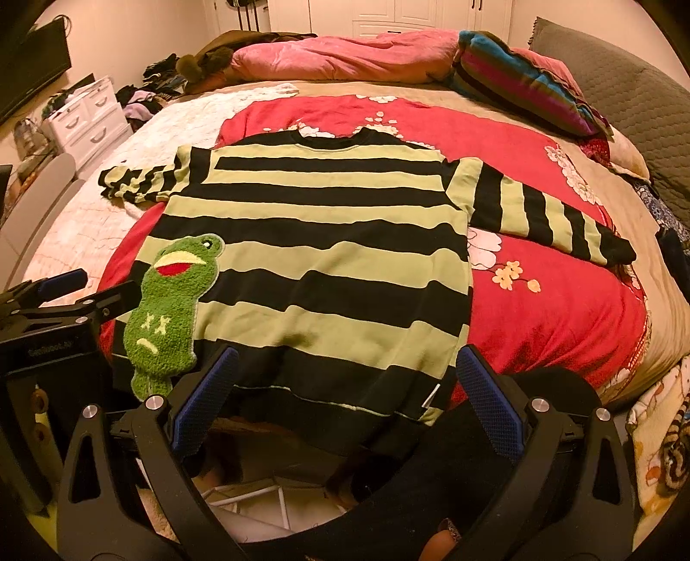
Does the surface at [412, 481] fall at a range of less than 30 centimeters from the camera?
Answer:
Yes
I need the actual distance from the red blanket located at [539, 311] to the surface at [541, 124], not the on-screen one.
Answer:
Roughly 79 centimeters
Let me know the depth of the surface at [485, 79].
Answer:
Roughly 58 centimeters
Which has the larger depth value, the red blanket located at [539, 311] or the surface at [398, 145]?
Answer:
The surface at [398, 145]
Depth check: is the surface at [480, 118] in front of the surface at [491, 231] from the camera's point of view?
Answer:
No
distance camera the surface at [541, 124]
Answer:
Roughly 59 centimeters
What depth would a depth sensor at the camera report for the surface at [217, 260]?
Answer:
Roughly 29 centimeters
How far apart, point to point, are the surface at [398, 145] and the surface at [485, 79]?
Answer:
Roughly 55 centimeters
